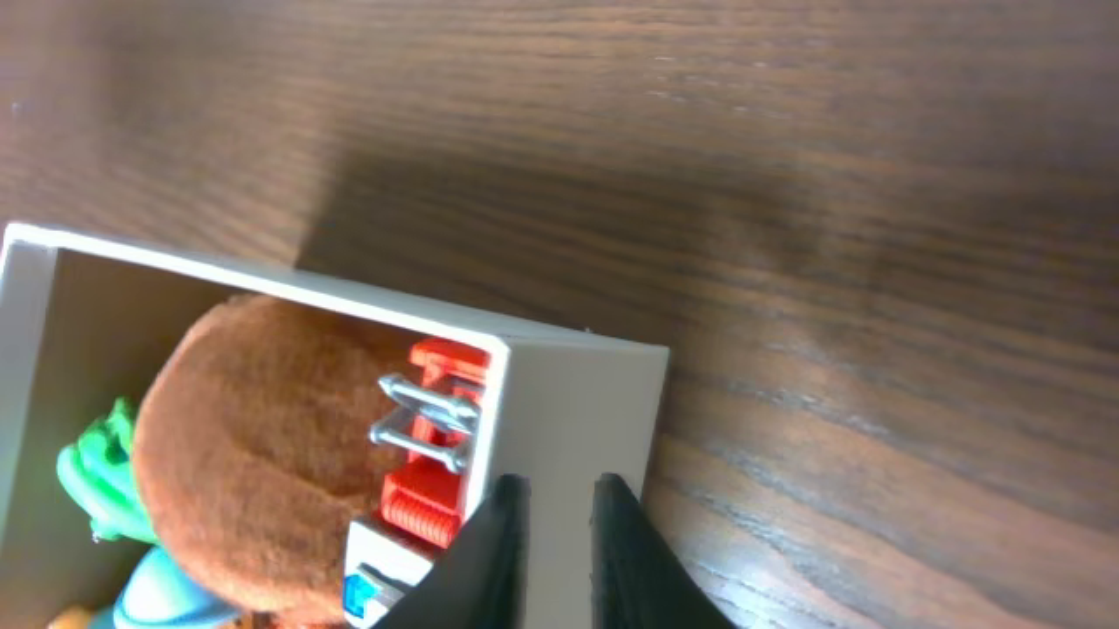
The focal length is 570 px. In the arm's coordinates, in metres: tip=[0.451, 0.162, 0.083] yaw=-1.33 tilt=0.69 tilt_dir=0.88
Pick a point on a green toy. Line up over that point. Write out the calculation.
Green toy: pixel (95, 462)
Where the gripper would land: (686, 453)
Gap right in the picture ~ -0.166 m
Gap up in the picture ~ -0.005 m
Picture right, in the arm's axes = (cos(yaw), sin(yaw)) = (cos(-1.33), sin(-1.33)) = (0.238, -0.971)
Picture up, in the arm's axes = (-sin(yaw), cos(yaw)) = (0.971, 0.238)
Move = gap right * picture right + gap up * picture up = -0.166 * (0.238, -0.971) + (-0.005) * (0.971, 0.238) = (-0.044, 0.160) m
Target = tip + move = (0.451, 0.162) + (-0.044, 0.160) = (0.407, 0.322) m
Length of the move = sqrt((-0.044)**2 + 0.160**2) = 0.166 m
Lined up before moving (within 0.02 m)? 0.166 >= 0.02, so no
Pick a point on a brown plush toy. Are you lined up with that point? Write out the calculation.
Brown plush toy: pixel (257, 463)
Where the gripper would land: (686, 453)
Gap right in the picture ~ -0.095 m
Gap up in the picture ~ 0.000 m
Picture right, in the arm's axes = (cos(yaw), sin(yaw)) = (cos(-1.33), sin(-1.33)) = (0.238, -0.971)
Picture up, in the arm's axes = (-sin(yaw), cos(yaw)) = (0.971, 0.238)
Move = gap right * picture right + gap up * picture up = -0.095 * (0.238, -0.971) + 0.000 * (0.971, 0.238) = (-0.023, 0.092) m
Target = tip + move = (0.451, 0.162) + (-0.023, 0.092) = (0.428, 0.254) m
Length of the move = sqrt((-0.023)**2 + 0.092**2) = 0.095 m
Lined up (within 0.02 m)? 0.095 >= 0.02, so no
